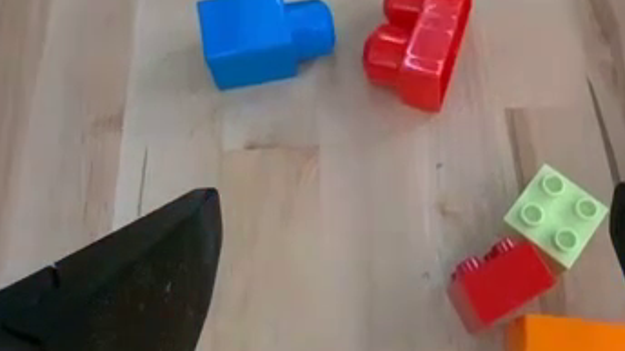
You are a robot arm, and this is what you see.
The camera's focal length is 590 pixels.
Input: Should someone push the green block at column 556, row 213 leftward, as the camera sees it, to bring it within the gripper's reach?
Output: yes
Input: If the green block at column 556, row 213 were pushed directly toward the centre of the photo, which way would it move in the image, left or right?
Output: left
